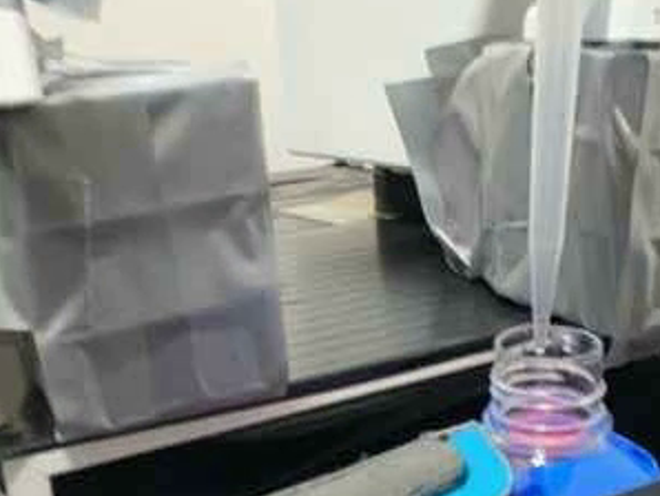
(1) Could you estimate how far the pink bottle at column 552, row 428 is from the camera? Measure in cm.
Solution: 29.0 centimeters.
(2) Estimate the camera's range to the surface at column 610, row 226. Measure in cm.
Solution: 38.5 centimeters.
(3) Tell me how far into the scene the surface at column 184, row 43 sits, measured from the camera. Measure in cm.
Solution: 104.6 centimeters.
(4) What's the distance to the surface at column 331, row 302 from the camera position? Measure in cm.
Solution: 47.8 centimeters.
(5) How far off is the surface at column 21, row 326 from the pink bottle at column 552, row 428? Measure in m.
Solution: 0.171 meters.
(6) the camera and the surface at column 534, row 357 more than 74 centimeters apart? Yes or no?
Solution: No.
